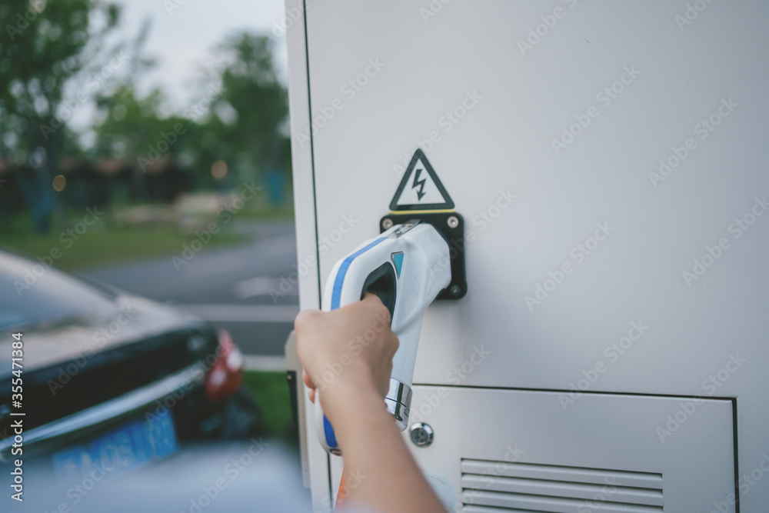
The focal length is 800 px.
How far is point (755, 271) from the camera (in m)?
1.530
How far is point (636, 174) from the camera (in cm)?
156.5
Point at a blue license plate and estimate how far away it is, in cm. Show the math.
Location: (119, 448)
Edges: (56, 469), (174, 431)
Span in the image = √((174 - 56)² + (469 - 431)²) = 124 px
True span ≈ 38.3 cm
Depth = focal length · true span / span in the image = 800 · 38.3 / 124 = 247.1 cm
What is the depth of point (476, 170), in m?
1.648
